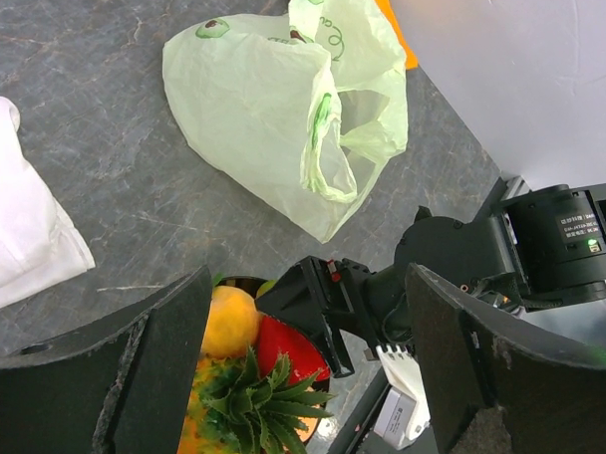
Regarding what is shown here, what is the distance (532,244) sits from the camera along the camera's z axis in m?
0.28

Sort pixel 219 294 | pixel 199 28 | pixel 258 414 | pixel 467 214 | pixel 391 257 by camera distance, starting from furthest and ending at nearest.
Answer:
pixel 467 214
pixel 391 257
pixel 199 28
pixel 219 294
pixel 258 414

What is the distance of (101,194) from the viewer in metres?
0.46

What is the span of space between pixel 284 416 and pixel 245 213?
28.1cm

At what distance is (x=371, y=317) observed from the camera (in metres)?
0.32

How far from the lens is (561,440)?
0.199 feet

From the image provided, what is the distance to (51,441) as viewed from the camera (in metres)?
0.06

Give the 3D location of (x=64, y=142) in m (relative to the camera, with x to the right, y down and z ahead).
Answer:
(-0.276, -0.097, 0.453)

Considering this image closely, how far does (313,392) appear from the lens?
13.23 inches

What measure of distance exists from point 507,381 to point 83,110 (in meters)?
0.53

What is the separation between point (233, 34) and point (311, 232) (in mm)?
241

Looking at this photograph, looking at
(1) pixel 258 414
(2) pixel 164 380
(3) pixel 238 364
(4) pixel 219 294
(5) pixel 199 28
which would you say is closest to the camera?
(2) pixel 164 380

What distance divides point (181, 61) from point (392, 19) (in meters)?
0.54

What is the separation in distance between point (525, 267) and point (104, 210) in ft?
1.41

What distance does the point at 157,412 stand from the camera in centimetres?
10.0

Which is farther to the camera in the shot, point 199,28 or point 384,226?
point 384,226

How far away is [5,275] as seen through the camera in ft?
1.20

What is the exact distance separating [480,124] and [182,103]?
26.36 inches

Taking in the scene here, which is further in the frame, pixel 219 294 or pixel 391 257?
pixel 391 257

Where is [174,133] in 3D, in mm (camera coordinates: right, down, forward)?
(-170, -124, 521)

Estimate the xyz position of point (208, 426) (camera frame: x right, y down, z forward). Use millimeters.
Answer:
(-79, 167, 327)

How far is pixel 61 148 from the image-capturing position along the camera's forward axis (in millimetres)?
449
